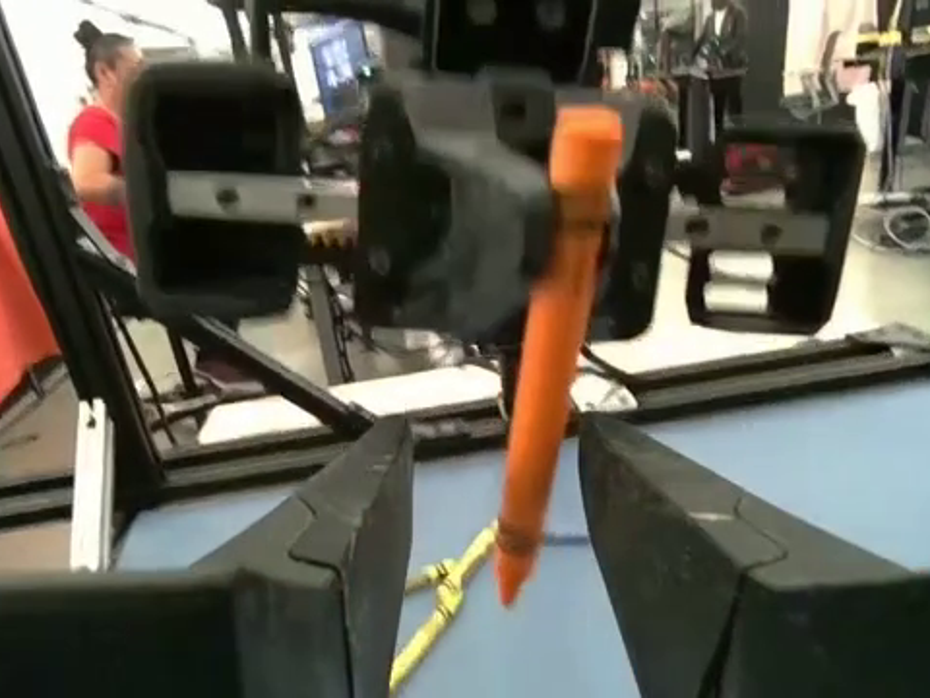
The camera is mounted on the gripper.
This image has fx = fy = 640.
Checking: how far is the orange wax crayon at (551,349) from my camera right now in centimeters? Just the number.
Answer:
9.9
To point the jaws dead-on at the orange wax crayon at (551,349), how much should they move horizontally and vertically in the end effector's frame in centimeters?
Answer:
right 0.8; up 2.1
